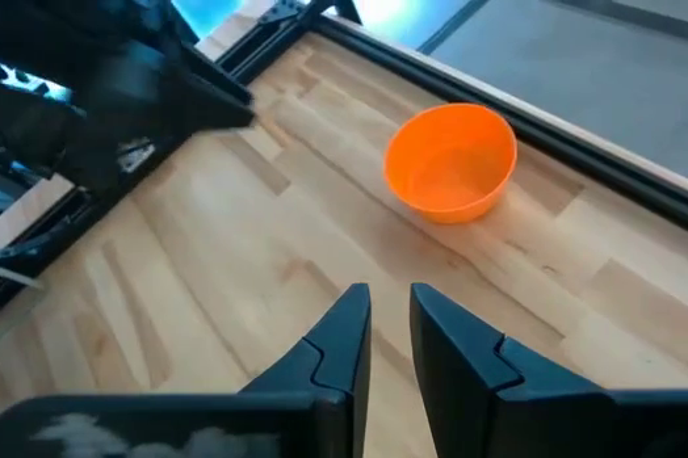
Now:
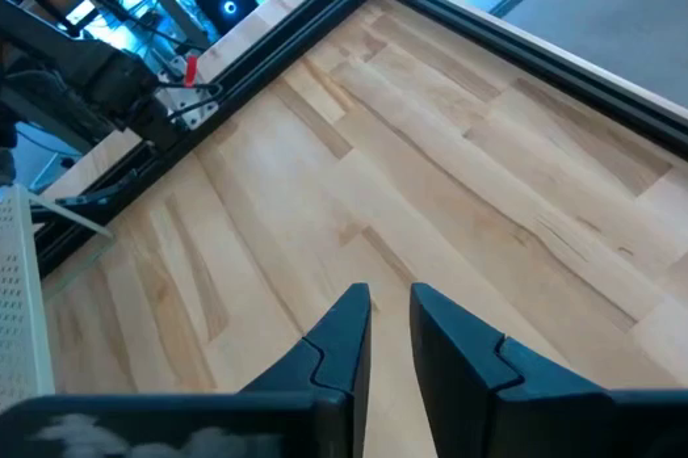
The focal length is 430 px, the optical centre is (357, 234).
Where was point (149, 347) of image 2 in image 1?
hidden
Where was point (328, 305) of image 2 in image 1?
[273, 343]
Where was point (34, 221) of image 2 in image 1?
out of view
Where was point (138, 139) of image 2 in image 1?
[70, 185]
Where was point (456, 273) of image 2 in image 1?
[396, 302]
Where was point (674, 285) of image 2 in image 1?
[594, 298]
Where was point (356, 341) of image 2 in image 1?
on the gripper
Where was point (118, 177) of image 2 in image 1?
[50, 226]
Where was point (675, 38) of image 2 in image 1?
[592, 63]
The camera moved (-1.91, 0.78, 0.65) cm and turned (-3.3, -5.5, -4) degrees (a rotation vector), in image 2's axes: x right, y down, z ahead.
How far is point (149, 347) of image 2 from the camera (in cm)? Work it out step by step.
Match in image 1: hidden, so can't triangulate
Depth ≈ 48.1 cm
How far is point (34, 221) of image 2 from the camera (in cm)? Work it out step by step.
Match in image 1: out of view, so can't triangulate
Depth ≈ 56.5 cm
